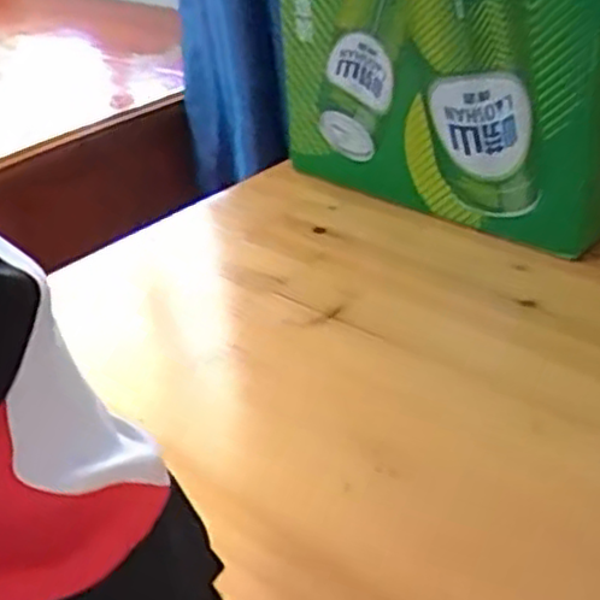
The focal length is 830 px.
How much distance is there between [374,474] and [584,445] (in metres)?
0.113

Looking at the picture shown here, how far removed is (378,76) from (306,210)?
0.401 feet

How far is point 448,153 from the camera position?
0.626m

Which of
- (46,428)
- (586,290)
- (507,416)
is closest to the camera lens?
(46,428)

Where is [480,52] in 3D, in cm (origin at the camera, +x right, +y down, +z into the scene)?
(13.3, -18.3, 60.8)

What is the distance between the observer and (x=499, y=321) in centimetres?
53.5

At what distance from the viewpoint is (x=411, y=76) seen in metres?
0.631

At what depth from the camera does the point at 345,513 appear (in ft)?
1.303

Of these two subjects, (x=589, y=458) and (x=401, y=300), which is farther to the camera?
(x=401, y=300)

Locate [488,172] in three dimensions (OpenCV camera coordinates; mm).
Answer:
(139, -93, 605)

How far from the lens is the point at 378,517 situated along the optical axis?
39.3cm

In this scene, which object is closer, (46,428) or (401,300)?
(46,428)

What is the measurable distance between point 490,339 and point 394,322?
6.2cm

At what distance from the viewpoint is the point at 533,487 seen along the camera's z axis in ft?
1.315

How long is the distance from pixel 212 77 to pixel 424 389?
0.564 metres

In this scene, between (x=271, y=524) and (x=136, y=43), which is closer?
(x=271, y=524)

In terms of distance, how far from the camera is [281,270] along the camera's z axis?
0.607m

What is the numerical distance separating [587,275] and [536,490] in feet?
0.735

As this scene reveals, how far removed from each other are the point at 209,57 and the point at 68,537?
0.769 m

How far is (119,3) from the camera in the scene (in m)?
1.315

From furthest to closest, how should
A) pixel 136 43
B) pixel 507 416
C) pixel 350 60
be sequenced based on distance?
pixel 136 43, pixel 350 60, pixel 507 416

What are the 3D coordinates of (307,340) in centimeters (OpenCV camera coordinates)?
(0.5, 2.6, 53.6)

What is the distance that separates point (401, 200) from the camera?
0.681m
